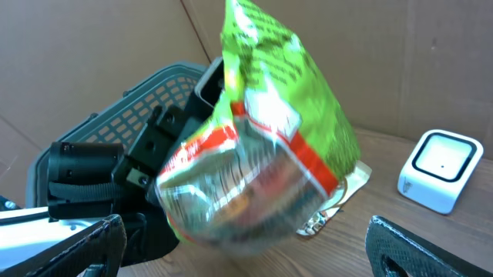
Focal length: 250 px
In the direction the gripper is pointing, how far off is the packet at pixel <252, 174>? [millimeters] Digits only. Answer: 11
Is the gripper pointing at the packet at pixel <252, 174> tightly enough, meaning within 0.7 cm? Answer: No
